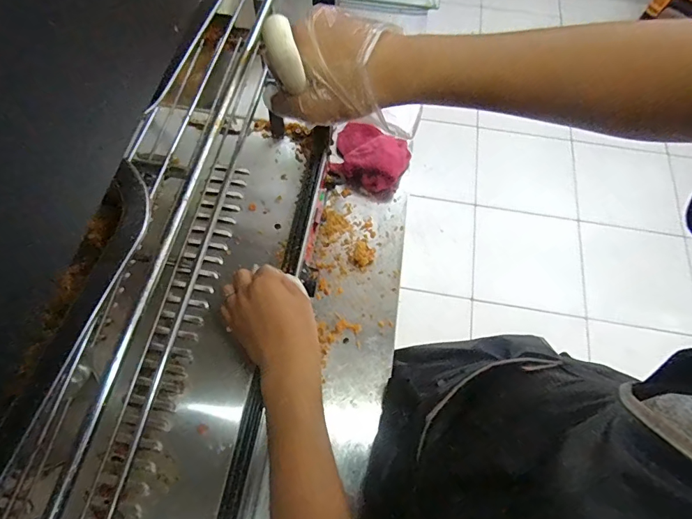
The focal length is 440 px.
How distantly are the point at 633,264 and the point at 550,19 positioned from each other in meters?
1.400

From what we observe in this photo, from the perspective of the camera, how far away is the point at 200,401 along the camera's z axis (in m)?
0.472

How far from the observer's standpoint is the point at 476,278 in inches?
64.22

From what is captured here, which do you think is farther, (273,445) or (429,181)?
(429,181)

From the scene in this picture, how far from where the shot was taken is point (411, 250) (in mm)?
1579

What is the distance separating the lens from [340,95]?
0.336m

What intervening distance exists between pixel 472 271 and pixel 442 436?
1.323 meters

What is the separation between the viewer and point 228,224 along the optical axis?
561 millimetres

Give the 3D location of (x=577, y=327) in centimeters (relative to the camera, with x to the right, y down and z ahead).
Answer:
(77.3, 22.7, 150.0)

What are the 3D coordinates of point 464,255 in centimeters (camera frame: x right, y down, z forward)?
(43.6, -1.5, 163.9)

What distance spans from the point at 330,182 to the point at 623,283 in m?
1.351

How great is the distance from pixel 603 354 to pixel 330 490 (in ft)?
4.623

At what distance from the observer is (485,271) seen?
1.639m

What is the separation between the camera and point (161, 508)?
42.6cm

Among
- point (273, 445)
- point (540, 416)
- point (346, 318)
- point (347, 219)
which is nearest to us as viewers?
point (540, 416)

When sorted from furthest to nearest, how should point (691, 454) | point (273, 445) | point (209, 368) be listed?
point (209, 368) > point (273, 445) > point (691, 454)

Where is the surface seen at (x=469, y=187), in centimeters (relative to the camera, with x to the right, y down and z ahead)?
(47.3, -27.5, 170.0)

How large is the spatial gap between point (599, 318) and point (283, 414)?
1.455 metres

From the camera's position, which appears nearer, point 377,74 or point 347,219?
point 377,74

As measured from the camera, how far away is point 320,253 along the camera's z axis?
2.240 feet

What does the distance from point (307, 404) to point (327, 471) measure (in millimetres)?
56

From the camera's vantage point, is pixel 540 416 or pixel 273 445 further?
pixel 273 445

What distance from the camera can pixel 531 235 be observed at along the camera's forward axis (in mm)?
1665
